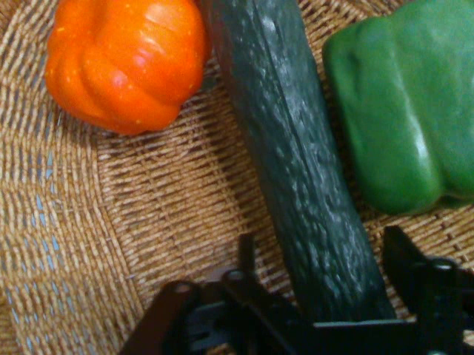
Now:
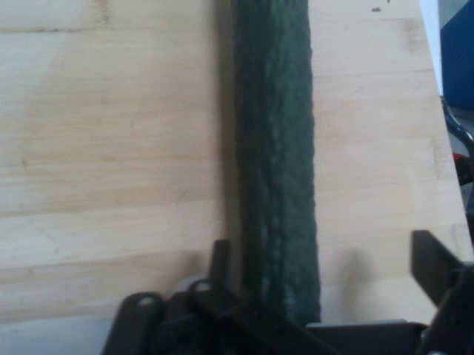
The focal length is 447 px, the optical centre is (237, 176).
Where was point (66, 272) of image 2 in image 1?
out of view
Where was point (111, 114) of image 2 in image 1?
out of view
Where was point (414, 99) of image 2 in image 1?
out of view
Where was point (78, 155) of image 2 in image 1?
out of view
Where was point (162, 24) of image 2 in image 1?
out of view
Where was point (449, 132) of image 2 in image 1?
out of view
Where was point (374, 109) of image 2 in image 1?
out of view
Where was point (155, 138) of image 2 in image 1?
out of view
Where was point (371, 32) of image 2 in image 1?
out of view
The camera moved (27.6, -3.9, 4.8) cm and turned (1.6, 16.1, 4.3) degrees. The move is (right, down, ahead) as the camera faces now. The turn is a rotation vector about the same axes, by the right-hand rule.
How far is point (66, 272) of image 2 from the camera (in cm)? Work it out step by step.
In image 1: out of view, so can't triangulate
Estimated depth ≈ 20.3 cm
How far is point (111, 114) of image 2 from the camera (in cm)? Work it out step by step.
In image 1: out of view, so can't triangulate
Estimated depth ≈ 22.3 cm
